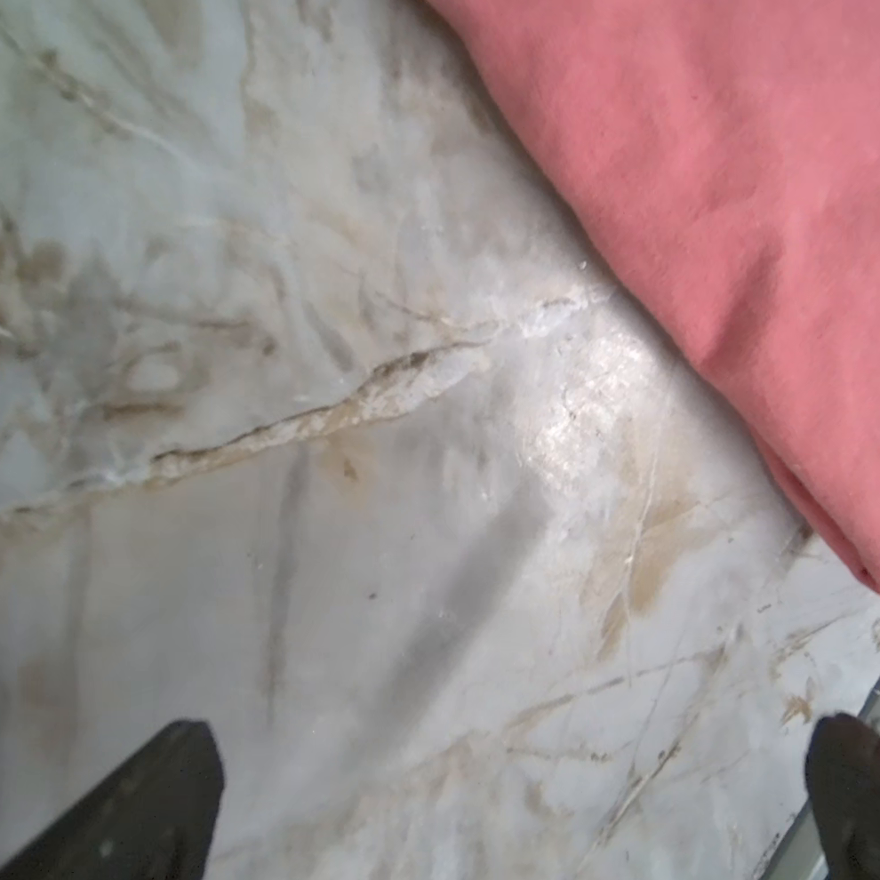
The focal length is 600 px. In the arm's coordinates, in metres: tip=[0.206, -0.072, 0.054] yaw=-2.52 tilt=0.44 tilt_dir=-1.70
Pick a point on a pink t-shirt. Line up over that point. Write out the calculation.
Pink t-shirt: pixel (875, 134)
Going straight down, the gripper lands at: (461, 607)
Error right in the picture ≈ 0.094 m
Error up in the picture ≈ 0.100 m
Picture right, in the arm's axes = (cos(yaw), sin(yaw)) = (cos(-2.52), sin(-2.52)) = (-0.813, -0.582)
Picture up, in the arm's axes = (-sin(yaw), cos(yaw)) = (0.582, -0.813)
Move = error right * picture right + error up * picture up = 0.094 * (-0.813, -0.582) + 0.100 * (0.582, -0.813) = (-0.018, -0.136) m
Target = tip + move = (0.206, -0.072) + (-0.018, -0.136) = (0.188, -0.208) m
Length of the move = sqrt((-0.018)^2 + (-0.136)^2) = 0.137 m
Lined up already (within 0.02 m)? 0.137 >= 0.02, so no
